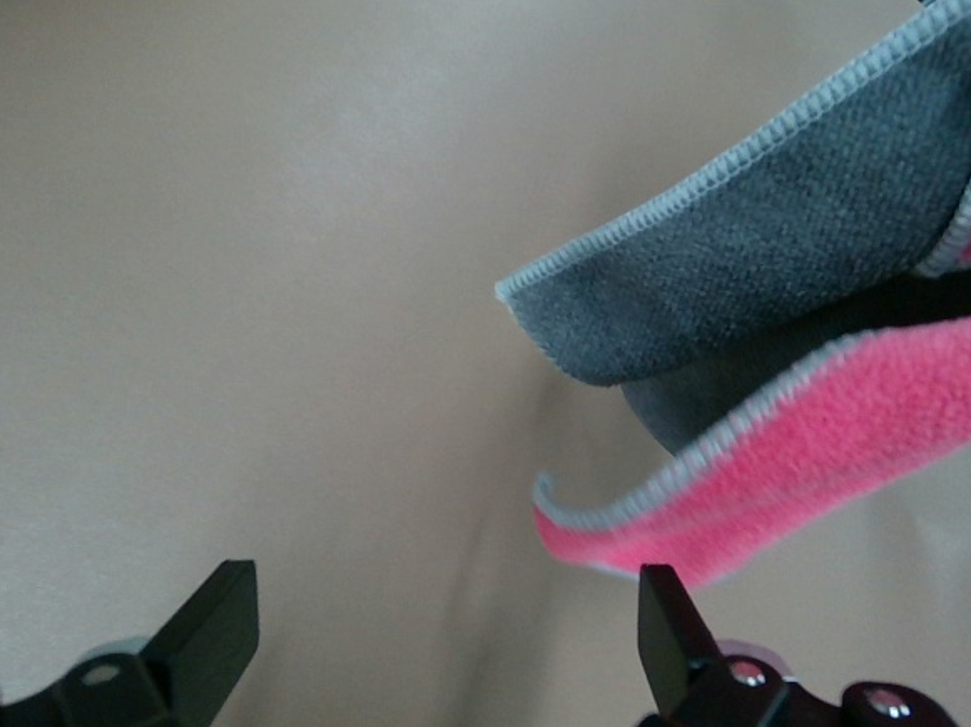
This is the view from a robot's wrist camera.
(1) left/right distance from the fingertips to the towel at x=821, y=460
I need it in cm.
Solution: right by 9.4 centimetres
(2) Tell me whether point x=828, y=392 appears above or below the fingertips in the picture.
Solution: above
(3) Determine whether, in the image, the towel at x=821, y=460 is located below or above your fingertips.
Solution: above
